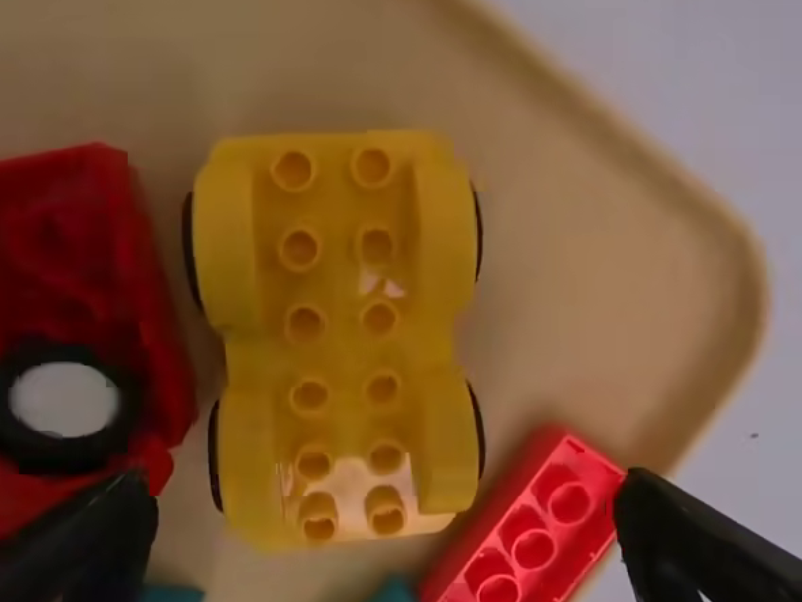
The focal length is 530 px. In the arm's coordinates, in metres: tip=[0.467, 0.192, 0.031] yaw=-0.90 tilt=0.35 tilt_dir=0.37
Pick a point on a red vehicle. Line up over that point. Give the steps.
Red vehicle: pixel (55, 326)
Going straight down, the gripper lands at: (368, 441)
Error right in the picture ≈ -0.065 m
Error up in the picture ≈ 0.029 m
Picture right, in the arm's axes = (cos(yaw), sin(yaw)) = (cos(-0.90), sin(-0.90)) = (0.622, -0.783)
Picture up, in the arm's axes = (-sin(yaw), cos(yaw)) = (0.783, 0.622)
Move = error right × picture right + error up × picture up = -0.065 × (0.622, -0.783) + 0.029 × (0.783, 0.622) = (-0.018, 0.069) m
Target = tip + move = (0.467, 0.192) + (-0.018, 0.069) = (0.449, 0.261) m
Distance to move = √((-0.018)² + 0.069²) = 0.071 m
Lined up before moving (within 0.02 m)? 0.071 ≥ 0.02, so no
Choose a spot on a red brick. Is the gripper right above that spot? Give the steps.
Red brick: pixel (525, 532)
Going straight down, the gripper lands at: (368, 441)
Error right in the picture ≈ 0.044 m
Error up in the picture ≈ -0.033 m
Picture right, in the arm's axes = (cos(yaw), sin(yaw)) = (cos(-0.90), sin(-0.90)) = (0.622, -0.783)
Picture up, in the arm's axes = (-sin(yaw), cos(yaw)) = (0.783, 0.622)
Move = error right × picture right + error up × picture up = 0.044 × (0.622, -0.783) + (-0.033) × (0.783, 0.622) = (0.002, -0.055) m
Target = tip + move = (0.467, 0.192) + (0.002, -0.055) = (0.469, 0.137) m
Distance to move = √(0.002² + (-0.055)²) = 0.055 m
Lined up (within 0.02 m)? 0.055 ≥ 0.02, so no
